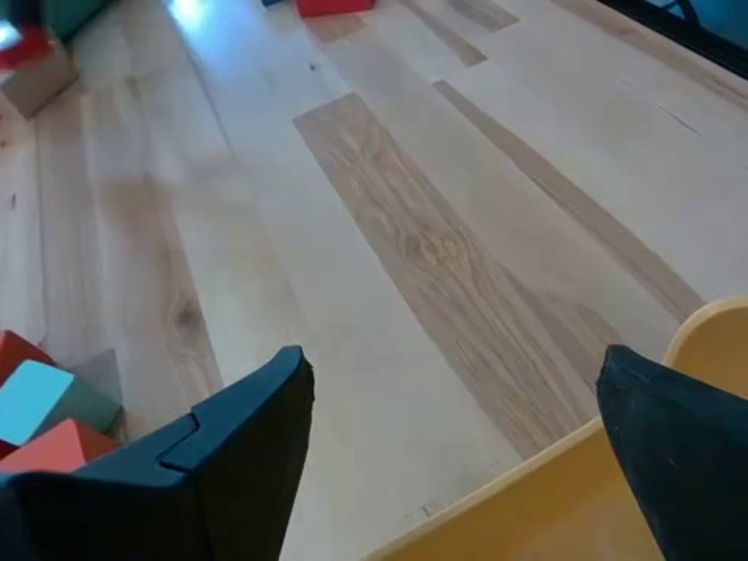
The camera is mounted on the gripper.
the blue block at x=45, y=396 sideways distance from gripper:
Left by 0.150m
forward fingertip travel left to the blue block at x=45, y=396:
0.069m
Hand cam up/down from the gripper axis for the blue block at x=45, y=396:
Down
